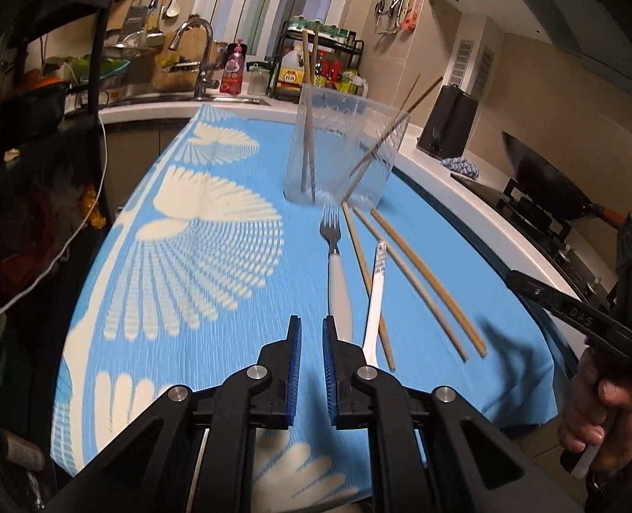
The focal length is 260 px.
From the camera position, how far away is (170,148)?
356 millimetres

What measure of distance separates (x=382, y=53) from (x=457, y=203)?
92.4 cm

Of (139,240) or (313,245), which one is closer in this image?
(139,240)

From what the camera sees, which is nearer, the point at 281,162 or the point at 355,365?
the point at 355,365

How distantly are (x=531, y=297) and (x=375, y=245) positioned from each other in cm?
18.3

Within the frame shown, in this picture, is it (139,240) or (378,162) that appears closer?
(139,240)

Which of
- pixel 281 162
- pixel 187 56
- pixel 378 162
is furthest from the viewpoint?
pixel 187 56

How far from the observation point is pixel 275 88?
3.099 ft

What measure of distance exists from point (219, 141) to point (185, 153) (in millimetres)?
116

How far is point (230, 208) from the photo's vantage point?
28.0 centimetres

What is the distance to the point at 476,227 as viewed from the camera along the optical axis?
375mm

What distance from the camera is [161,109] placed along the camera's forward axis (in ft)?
1.78

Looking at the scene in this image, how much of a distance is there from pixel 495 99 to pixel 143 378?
50.83 inches

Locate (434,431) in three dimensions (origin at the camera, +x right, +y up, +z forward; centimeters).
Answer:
(3.4, -5.0, 5.5)

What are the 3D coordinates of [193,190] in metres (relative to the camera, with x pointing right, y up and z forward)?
(-0.151, 0.082, 0.284)

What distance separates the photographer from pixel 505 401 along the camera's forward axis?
0.16 meters

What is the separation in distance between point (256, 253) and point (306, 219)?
0.304 feet

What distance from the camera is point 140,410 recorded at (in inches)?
3.86

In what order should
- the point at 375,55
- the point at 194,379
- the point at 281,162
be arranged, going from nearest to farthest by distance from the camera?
the point at 194,379 < the point at 281,162 < the point at 375,55

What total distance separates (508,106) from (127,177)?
4.703 ft

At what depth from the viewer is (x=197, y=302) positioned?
0.17 metres

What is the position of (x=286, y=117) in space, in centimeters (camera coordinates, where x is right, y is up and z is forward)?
(-8.7, 42.3, 69.0)

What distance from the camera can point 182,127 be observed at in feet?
1.99
